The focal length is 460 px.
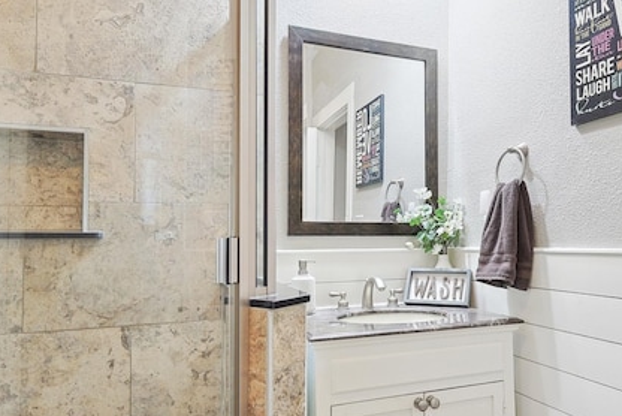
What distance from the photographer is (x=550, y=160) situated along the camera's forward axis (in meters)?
1.37

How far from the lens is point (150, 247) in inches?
50.0

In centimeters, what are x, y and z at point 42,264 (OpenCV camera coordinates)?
(-68, 15, 121)

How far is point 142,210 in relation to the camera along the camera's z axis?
50.2 inches

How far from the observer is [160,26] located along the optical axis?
4.41 feet

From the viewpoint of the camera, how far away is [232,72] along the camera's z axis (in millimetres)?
1193

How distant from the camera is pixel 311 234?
1741mm

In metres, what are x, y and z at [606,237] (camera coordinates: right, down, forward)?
(0.80, 0.08, 1.17)

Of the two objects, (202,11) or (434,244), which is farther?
(434,244)

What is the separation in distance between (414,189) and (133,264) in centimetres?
111

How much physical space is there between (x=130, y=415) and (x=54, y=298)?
1.20 feet

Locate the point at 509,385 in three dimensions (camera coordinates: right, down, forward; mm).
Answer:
(635, 568, 1364)

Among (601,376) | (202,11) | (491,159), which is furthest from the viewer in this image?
(491,159)

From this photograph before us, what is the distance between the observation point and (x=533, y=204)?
1.43 m

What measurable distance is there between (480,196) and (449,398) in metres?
0.76

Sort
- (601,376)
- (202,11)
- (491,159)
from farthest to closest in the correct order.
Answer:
1. (491,159)
2. (202,11)
3. (601,376)

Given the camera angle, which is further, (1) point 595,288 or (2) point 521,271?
(2) point 521,271

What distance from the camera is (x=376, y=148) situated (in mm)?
1815

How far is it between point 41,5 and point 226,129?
562mm

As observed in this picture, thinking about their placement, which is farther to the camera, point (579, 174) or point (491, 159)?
point (491, 159)

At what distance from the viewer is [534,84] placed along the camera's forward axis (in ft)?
4.77

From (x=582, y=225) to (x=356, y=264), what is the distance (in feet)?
2.66

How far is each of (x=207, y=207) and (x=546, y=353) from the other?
1094 millimetres
